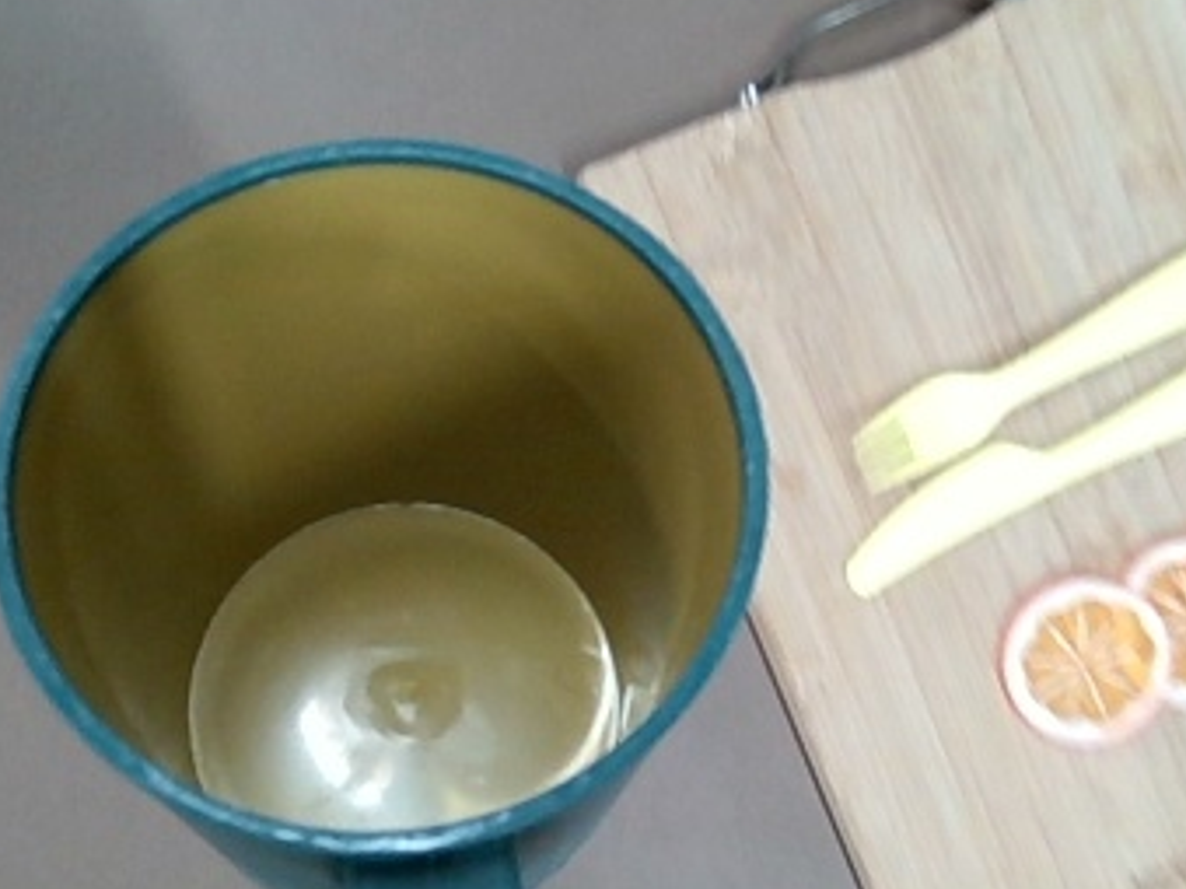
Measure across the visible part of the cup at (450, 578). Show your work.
Actual size: about 6.8 cm
Opposite edges: (161, 797), (739, 360)
Apparent size = sqrt((739 - 161)^2 + (797 - 360)^2) = 725 px
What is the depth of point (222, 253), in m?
0.15
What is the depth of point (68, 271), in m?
0.44
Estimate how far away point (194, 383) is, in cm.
15.7
